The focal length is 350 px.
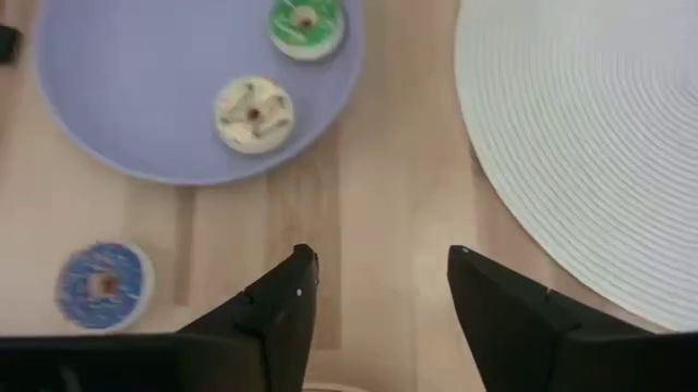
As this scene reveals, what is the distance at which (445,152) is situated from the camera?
9.15 inches

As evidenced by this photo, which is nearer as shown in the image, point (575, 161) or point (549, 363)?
point (549, 363)

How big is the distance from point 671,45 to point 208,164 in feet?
1.10

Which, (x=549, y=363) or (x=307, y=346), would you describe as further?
(x=307, y=346)

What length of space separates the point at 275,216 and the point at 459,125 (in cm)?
13.5

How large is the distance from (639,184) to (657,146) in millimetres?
32

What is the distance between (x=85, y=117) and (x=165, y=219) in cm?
7.4

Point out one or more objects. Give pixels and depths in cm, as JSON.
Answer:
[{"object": "green donut", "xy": [307, 24], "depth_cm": 22.4}, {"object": "cream donut", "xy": [253, 112], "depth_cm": 20.7}, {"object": "small blue-purple donut", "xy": [104, 283], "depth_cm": 18.9}]

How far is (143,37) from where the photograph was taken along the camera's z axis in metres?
0.23

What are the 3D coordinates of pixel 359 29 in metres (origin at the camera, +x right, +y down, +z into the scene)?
(0.005, -0.106, 0.222)

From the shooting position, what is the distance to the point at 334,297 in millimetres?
209

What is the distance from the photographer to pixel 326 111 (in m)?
0.21

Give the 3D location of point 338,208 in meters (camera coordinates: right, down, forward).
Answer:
(-0.008, 0.007, 0.221)

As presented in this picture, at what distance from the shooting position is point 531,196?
0.23 m

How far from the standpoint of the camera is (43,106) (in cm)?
22.6

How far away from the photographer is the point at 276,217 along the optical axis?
21.8 centimetres

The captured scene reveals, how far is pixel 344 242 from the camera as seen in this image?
21.6 cm

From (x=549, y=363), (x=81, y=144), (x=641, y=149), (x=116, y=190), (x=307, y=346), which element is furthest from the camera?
(x=641, y=149)
